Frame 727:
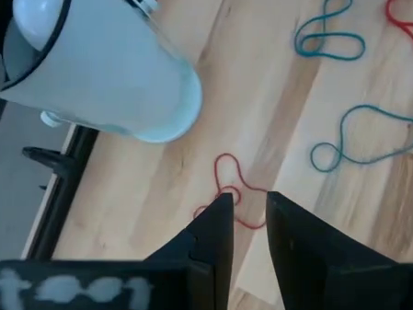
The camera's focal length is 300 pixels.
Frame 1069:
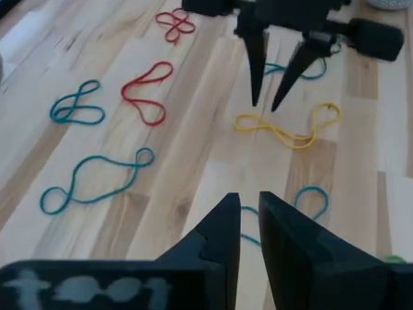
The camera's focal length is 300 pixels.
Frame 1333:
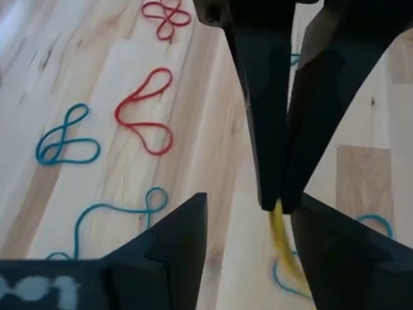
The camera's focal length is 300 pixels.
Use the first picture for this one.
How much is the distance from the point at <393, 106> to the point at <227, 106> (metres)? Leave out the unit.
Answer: 0.163
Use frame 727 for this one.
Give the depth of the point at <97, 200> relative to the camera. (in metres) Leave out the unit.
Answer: 0.372
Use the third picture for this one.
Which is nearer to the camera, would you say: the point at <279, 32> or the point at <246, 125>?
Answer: point at <279, 32>
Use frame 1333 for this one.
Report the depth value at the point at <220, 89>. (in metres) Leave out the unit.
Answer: 0.314
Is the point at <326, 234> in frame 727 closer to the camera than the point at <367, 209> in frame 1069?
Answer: Yes
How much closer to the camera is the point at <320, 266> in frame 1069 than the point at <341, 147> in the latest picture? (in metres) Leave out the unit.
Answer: 0.208
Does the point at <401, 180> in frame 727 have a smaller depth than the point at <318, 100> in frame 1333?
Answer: No
